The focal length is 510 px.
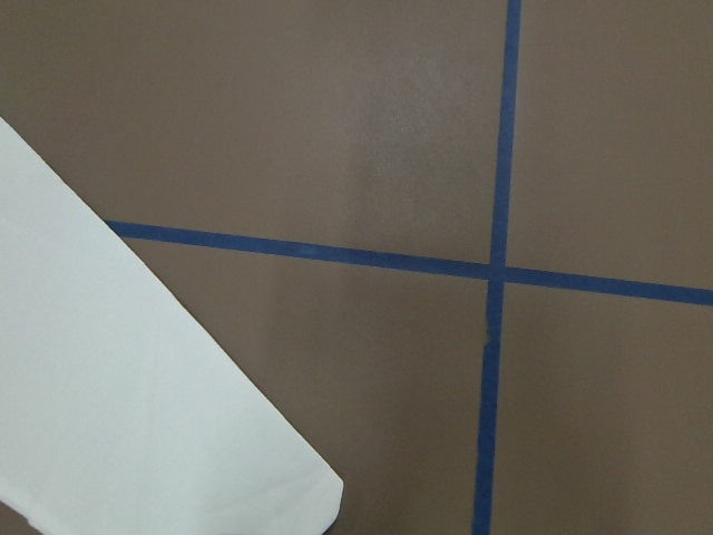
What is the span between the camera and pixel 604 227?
32.6 centimetres

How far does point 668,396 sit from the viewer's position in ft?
0.98

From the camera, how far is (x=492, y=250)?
1.066ft

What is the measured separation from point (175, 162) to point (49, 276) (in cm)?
10.9

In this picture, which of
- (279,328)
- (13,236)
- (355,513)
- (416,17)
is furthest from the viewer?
(416,17)

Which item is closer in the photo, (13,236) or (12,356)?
(12,356)

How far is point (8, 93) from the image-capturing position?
0.37 m

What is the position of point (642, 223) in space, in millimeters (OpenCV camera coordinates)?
(180, -27, 326)

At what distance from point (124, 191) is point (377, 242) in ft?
0.57

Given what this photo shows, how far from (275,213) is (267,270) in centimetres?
3.9

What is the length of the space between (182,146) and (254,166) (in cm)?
5.3

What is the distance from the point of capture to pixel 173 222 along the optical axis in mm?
338

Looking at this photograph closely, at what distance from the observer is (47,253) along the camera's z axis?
1.100 ft

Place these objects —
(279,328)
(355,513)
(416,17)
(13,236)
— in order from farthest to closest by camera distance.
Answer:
(416,17), (13,236), (279,328), (355,513)

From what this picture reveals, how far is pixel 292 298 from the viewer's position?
321mm

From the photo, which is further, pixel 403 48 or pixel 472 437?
pixel 403 48

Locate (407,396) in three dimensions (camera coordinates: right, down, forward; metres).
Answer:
(0.029, 0.077, 0.303)

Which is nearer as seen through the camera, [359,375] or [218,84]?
[359,375]

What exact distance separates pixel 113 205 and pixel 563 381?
306 millimetres

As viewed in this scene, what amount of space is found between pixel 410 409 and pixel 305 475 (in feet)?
0.23

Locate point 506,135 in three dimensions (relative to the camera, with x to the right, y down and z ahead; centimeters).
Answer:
(10.0, -8.7, 34.6)

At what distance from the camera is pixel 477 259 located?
32.4 cm

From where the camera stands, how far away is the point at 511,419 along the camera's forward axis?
298 mm
